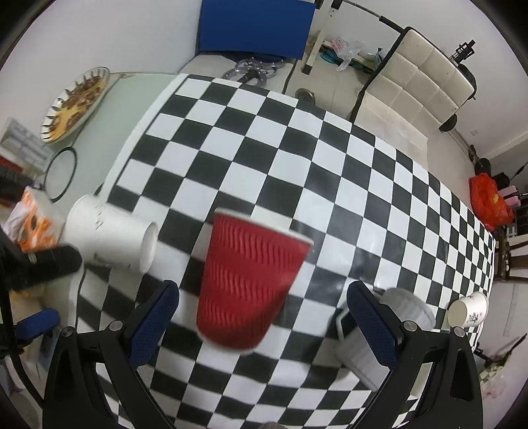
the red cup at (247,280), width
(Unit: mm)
69 mm
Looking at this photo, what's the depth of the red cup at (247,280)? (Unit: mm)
141 mm
